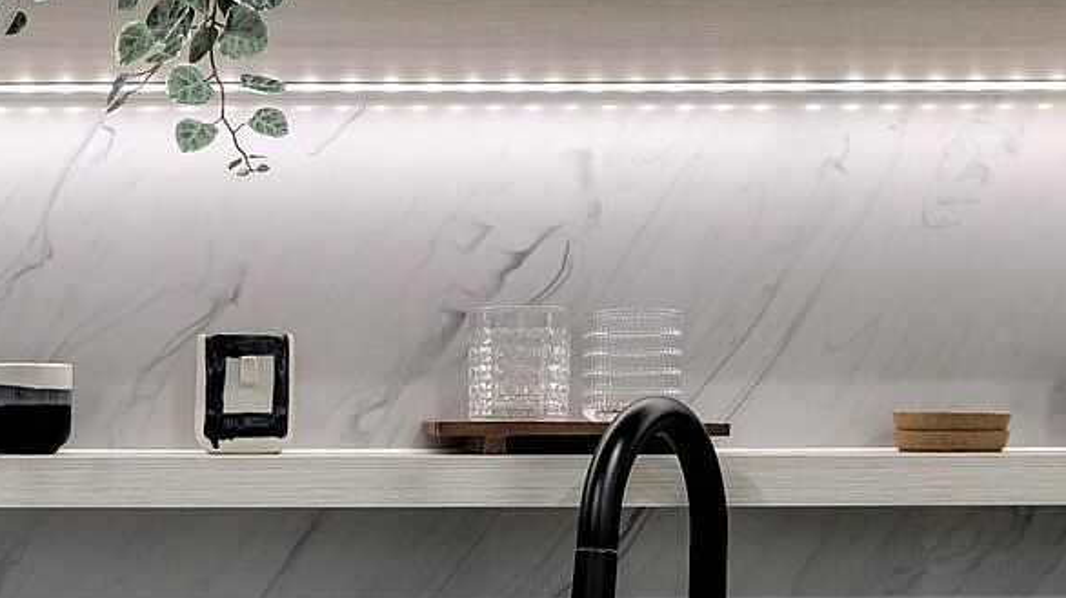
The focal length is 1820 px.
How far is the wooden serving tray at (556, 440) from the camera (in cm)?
145.1
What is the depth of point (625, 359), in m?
1.534
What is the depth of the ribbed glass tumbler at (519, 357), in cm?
152.0
